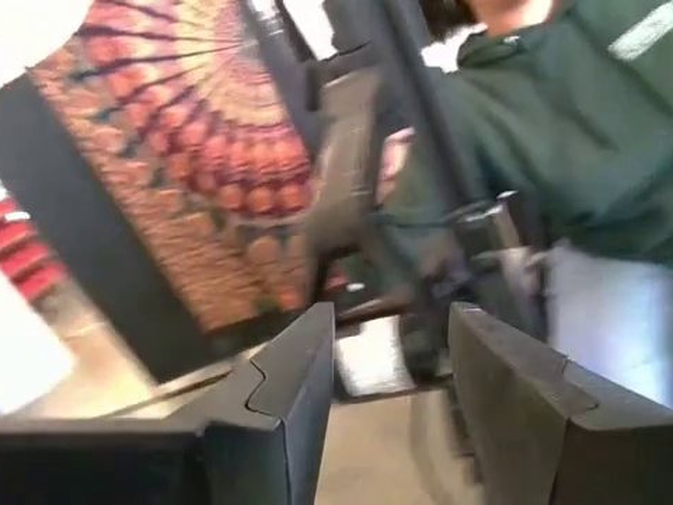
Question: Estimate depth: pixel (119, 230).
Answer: 2.173m

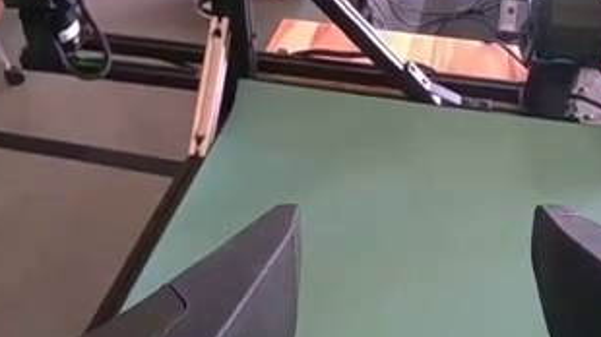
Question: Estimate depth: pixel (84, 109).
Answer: 2.261m

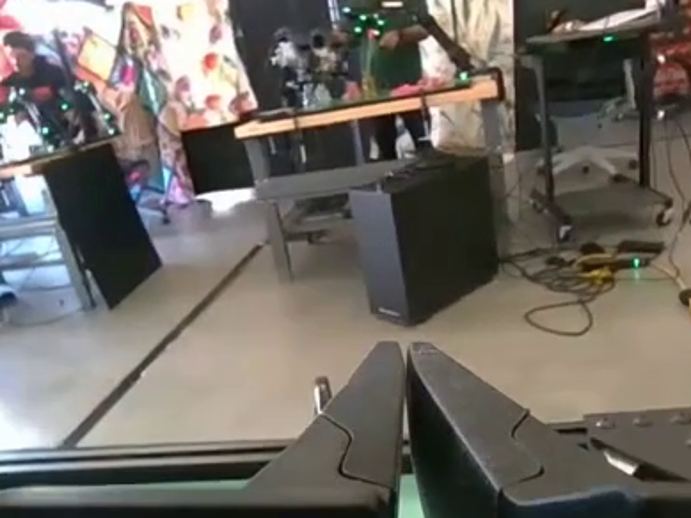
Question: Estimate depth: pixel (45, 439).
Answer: 2.073m

